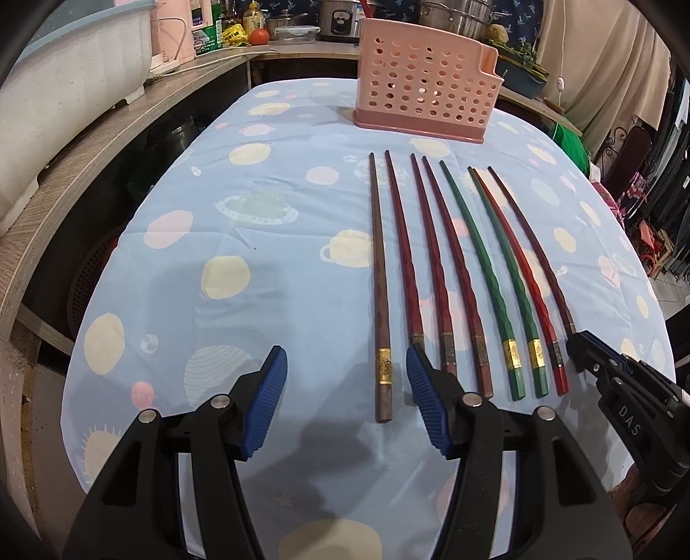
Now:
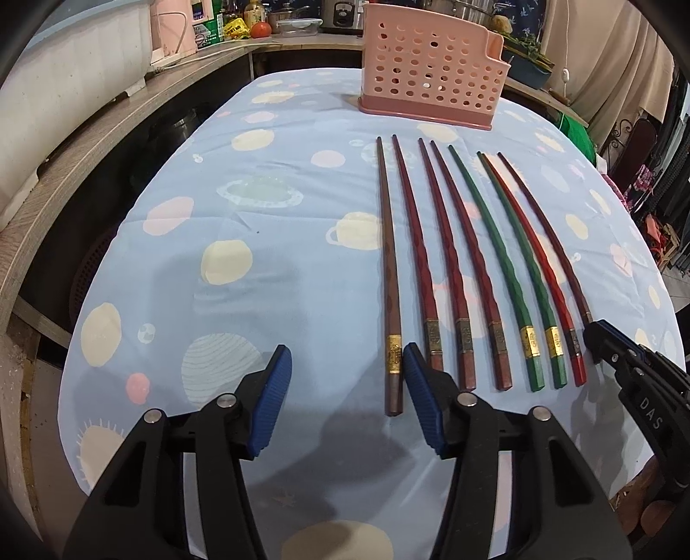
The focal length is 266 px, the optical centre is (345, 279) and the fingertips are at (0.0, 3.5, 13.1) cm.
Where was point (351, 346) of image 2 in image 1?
[342, 359]
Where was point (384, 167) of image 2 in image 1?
[376, 184]
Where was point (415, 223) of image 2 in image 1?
[405, 240]
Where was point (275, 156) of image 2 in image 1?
[271, 172]
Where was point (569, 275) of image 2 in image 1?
[554, 288]
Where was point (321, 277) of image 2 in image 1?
[315, 293]
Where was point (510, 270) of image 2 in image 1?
[495, 285]
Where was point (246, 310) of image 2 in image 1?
[245, 324]
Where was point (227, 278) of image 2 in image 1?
[226, 293]
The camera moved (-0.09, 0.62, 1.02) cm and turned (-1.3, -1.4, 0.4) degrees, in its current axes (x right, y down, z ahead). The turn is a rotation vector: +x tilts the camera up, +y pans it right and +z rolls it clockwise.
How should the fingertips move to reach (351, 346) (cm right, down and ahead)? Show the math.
Match in image 1: (342, 359)
Lens distortion: small
With the camera's turn undone = (342, 359) rotated by (1.3, 1.4, -0.4) degrees = (349, 352)
Disparity in y = 352 - 346 = 6 px, too small to triangulate
Estimated depth ≈ 12.8 cm
Right of the camera = (x - centre x) · depth / focal length = (351 - 345) · 12.8 / 266 = 0.3 cm
Down from the camera = (y - centre y) · depth / focal length = (346 - 279) · 12.8 / 266 = 3.2 cm
From the fingertips = (right, down, depth) - fingertips = (0.3, 3.2, 12.8) - (0.0, 3.5, 13.1) = (0.3, -0.3, -0.3) cm
Between the fingers? yes
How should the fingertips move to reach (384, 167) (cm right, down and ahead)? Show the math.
Match in image 1: (376, 184)
Lens distortion: too large to triangulate
Estimated depth ≈ 20.6 cm
Right of the camera ≈ 3.3 cm
Down from the camera ≈ -9.4 cm
From the fingertips = (right, down, depth) - fingertips = (3.3, -9.4, 20.6) - (0.0, 3.5, 13.1) = (3.3, -12.9, 7.5) cm
Between the fingers? no
